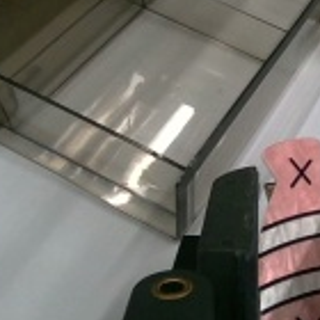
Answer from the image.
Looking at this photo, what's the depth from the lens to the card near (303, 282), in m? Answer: Seen from the camera, the card near (303, 282) lies at a depth of 0.103 metres.
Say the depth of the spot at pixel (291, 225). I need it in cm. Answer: The camera sees the spot at pixel (291, 225) at a depth of 10.9 centimetres.
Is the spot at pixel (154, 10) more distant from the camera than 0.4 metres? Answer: No.
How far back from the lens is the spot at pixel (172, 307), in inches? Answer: The camera is separated from the spot at pixel (172, 307) by 2.4 inches.
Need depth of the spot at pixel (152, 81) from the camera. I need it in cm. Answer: Along the camera's viewing axis, the spot at pixel (152, 81) is 18.3 centimetres out.
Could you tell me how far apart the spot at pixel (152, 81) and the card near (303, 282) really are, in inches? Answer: The spot at pixel (152, 81) and the card near (303, 282) sit about 4.0 inches from each other.
